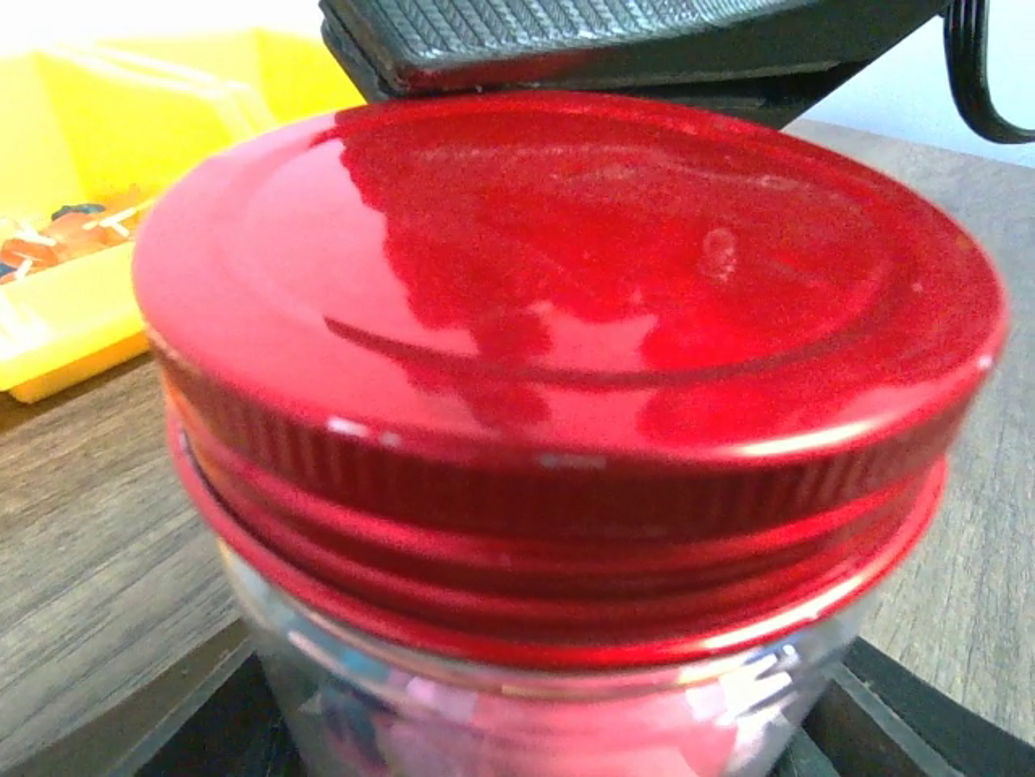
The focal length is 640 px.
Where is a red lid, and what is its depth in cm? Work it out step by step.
Position in the image: (547, 379)
Edge pixels: (167, 378), (982, 378)
Apparent size = 982 - 167 = 815 px
Real size ≈ 6.3 cm
Depth = focal length · real size / apparent size = 640 · 6.3 / 815 = 4.9 cm
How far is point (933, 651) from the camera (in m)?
0.16
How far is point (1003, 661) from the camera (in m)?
0.16
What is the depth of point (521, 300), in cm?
5.2
